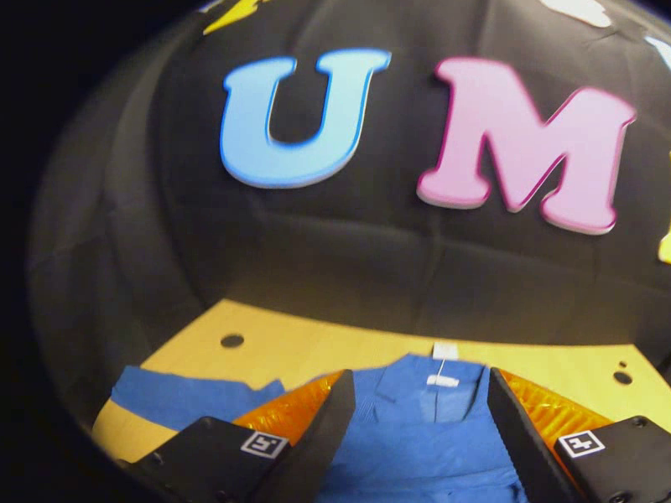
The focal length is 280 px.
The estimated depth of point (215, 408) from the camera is 32.9 centimetres.
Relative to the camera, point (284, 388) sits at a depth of 38.6 centimetres.
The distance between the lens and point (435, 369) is 39.8 centimetres.
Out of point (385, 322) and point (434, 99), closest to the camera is point (434, 99).
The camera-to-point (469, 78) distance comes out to 30.0 centimetres.
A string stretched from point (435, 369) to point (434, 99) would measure 51.3 centimetres.
